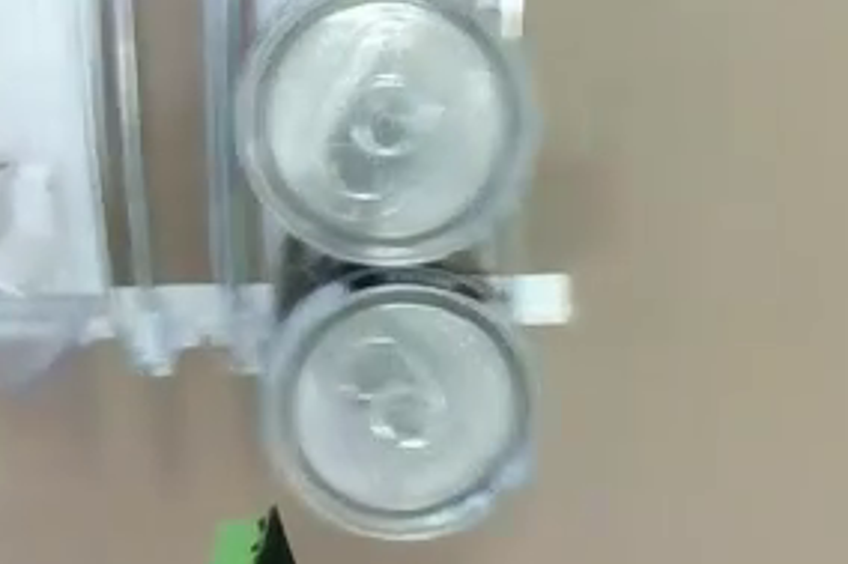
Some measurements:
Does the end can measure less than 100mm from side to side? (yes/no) yes
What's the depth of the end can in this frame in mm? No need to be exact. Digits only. 207
